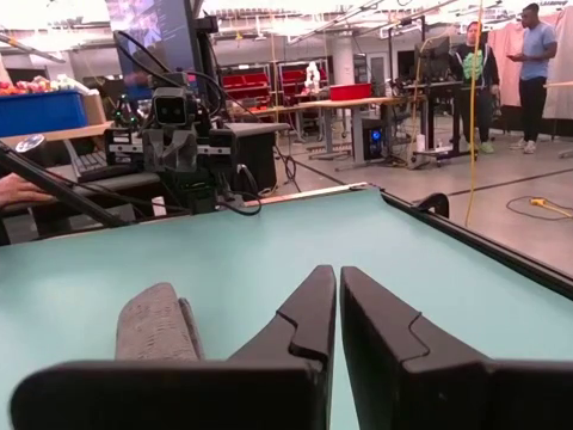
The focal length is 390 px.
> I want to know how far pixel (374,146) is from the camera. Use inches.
178.7
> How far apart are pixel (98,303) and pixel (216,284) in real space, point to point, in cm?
13.9
